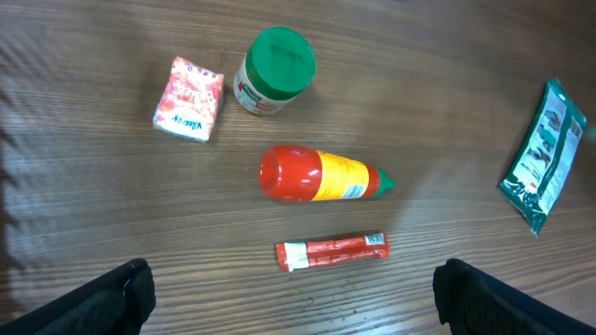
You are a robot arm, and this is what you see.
would 10 cm of forward travel leave the gripper short of the sauce bottle at [307, 175]

yes

Sideways adjustment for the sauce bottle at [307, 175]?

right: 1.0 cm

